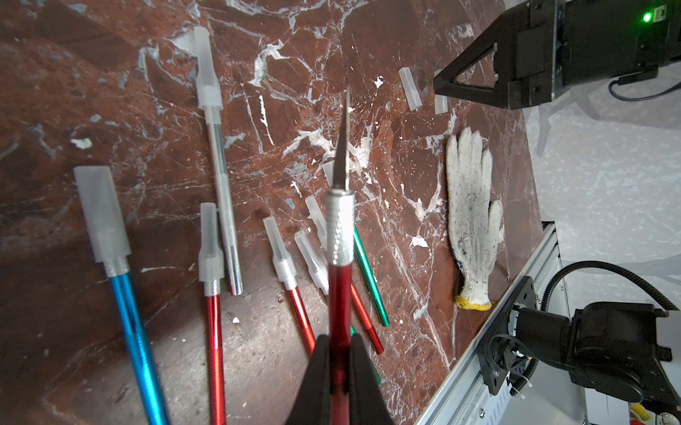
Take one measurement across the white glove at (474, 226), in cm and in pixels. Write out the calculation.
Real span ≈ 22.3 cm
Edge pixels: (469, 127), (479, 310)
Apparent span = √((479 − 469)² + (310 − 127)²) = 183 px
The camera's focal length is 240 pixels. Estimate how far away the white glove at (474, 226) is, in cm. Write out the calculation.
Distance = focal length × real span ÷ apparent span = 240 × 22.3 ÷ 183 = 29.2 cm
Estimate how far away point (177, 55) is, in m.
0.135
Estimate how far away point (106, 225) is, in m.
0.108
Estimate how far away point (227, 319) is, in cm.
14.3
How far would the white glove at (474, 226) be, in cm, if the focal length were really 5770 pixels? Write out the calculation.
Distance = focal length × real span ÷ apparent span = 5770 × 22.3 ÷ 183 = 703.1 cm
